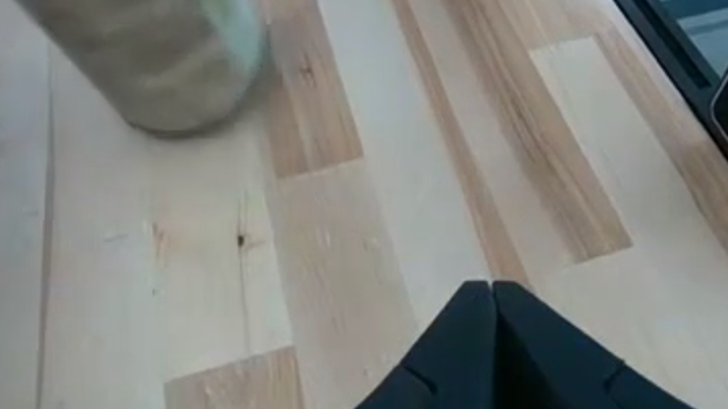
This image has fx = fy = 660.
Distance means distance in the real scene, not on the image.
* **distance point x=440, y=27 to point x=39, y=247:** 0.210 metres
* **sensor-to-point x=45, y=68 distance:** 0.357 metres
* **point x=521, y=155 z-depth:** 0.282 metres
